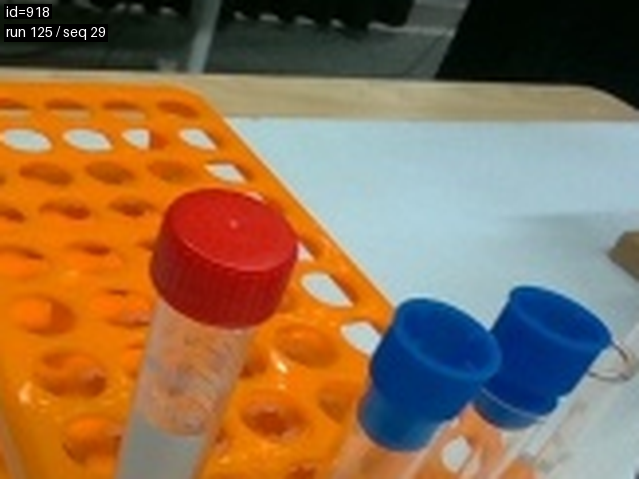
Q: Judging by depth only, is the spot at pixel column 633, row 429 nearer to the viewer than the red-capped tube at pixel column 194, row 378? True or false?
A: False
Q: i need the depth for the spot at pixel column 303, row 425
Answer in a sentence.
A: It's 0.208 metres away.
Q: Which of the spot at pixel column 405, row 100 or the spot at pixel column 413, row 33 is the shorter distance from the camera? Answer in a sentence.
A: It looks like the spot at pixel column 405, row 100 is nearer.
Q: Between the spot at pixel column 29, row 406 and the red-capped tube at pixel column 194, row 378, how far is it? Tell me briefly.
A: Estimated: 0.066 metres.
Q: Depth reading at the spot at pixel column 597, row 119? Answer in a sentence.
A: The spot at pixel column 597, row 119 sits about 0.694 metres away.
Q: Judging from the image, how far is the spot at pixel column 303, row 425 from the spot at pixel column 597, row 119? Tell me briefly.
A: 0.542 metres or so.
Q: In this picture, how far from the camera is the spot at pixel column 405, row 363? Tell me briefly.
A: Maybe 0.122 metres.
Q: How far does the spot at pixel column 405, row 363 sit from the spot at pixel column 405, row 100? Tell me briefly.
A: Estimated: 0.508 metres.
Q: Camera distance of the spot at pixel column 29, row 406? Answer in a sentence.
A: I'd estimate 0.178 metres.
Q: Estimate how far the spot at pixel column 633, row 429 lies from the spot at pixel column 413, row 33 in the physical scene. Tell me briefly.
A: About 2.657 metres, straight-line.
